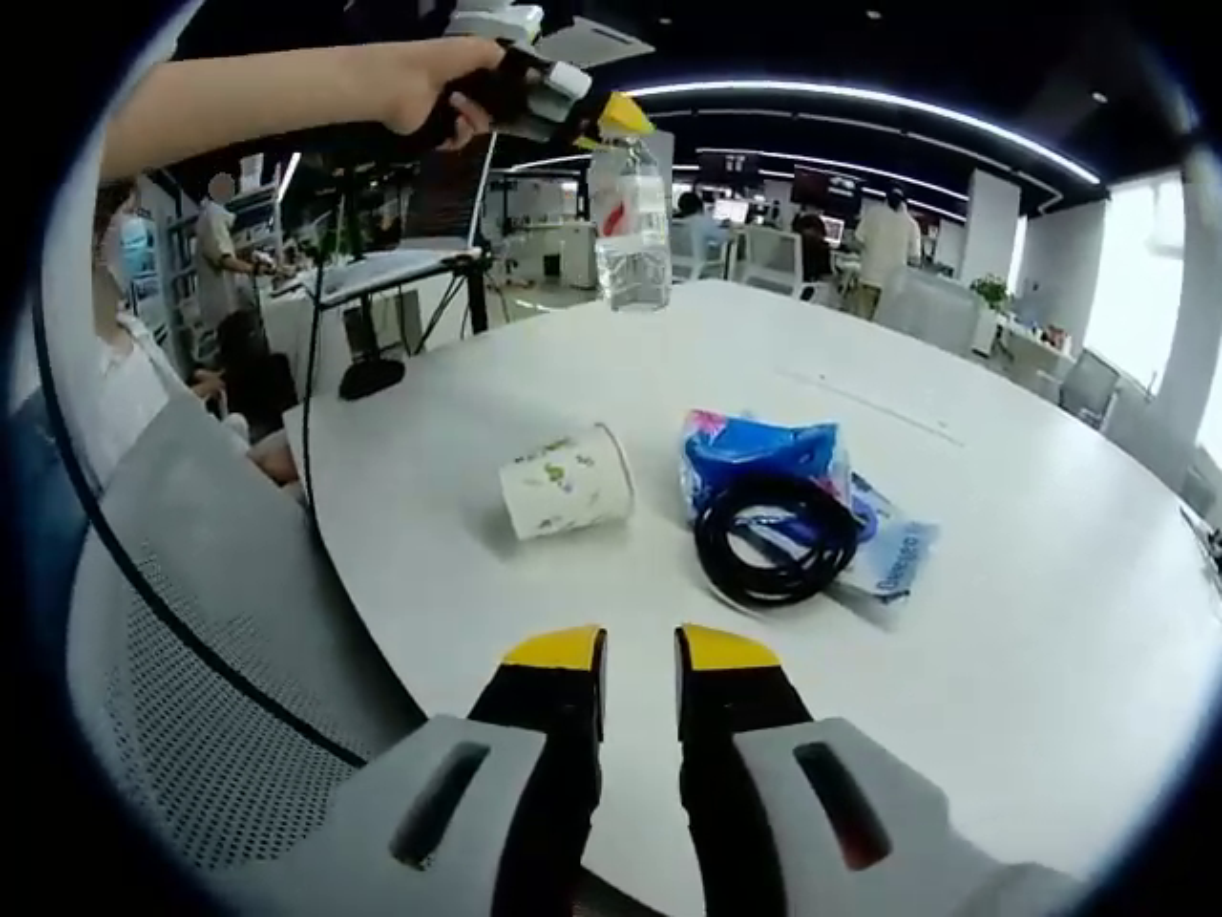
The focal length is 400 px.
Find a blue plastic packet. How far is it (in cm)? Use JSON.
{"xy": [722, 447], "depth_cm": 31.4}
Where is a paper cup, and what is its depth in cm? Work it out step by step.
Location: (569, 486)
Edges: (506, 506), (626, 467)
Size in pixels = √((626 − 506)² + (506 − 467)²) = 126 px
True size ≈ 8.1 cm
Distance = focal length × true size / size in pixels = 400 × 8.1 / 126 = 25.7 cm
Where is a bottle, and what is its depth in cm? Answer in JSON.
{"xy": [631, 211], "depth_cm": 26.8}
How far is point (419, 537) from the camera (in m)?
0.26
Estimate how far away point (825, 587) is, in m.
0.22
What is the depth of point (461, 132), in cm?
20.6
